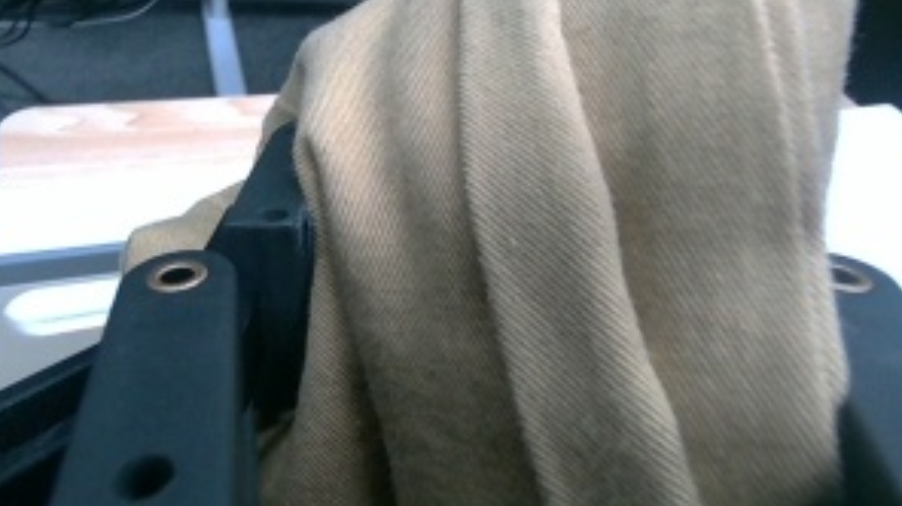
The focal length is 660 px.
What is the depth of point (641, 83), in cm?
6.7
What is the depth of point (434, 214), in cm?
7.3
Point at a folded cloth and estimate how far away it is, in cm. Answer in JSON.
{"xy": [583, 254], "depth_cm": 6.4}
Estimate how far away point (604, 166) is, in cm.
6.8
